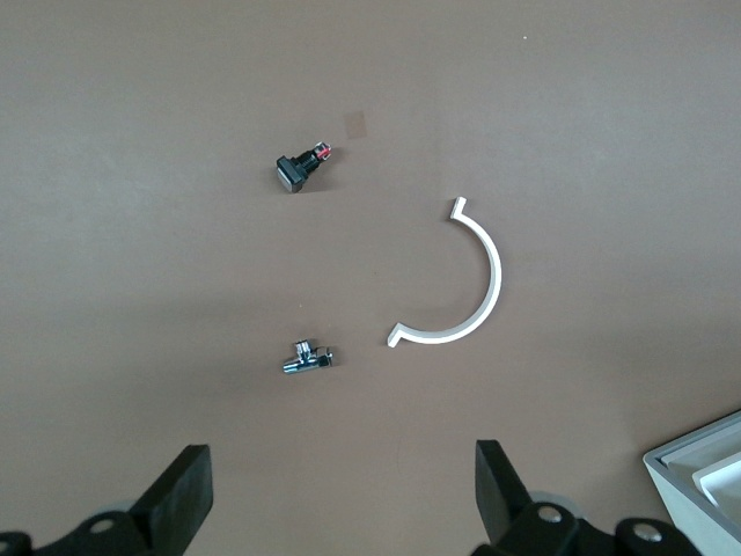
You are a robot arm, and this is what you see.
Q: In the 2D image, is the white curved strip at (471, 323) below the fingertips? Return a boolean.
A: False
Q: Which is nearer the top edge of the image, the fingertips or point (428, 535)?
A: The fingertips
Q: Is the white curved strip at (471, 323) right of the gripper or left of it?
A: right
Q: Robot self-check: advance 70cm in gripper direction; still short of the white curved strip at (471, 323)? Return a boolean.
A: False
